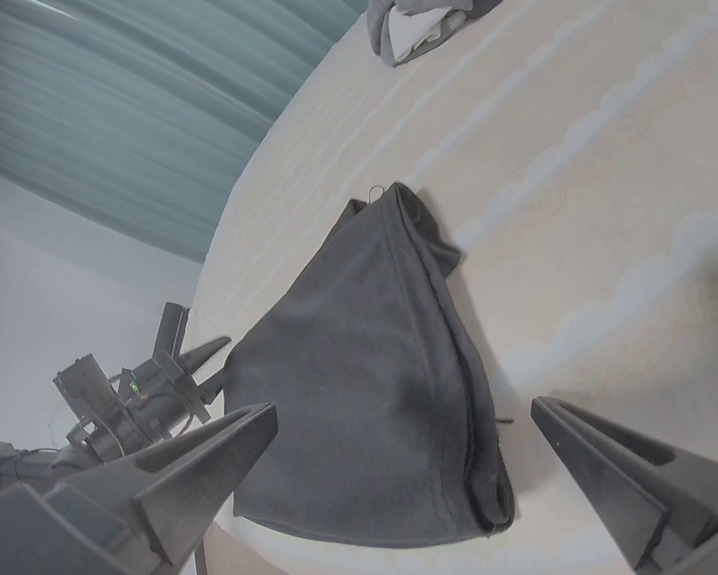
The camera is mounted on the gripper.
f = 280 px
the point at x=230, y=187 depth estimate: 74 inches
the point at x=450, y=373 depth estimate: 4 inches
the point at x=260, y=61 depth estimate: 46 inches
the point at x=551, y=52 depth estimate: 5 inches
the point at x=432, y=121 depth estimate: 8 inches
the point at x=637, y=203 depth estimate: 3 inches
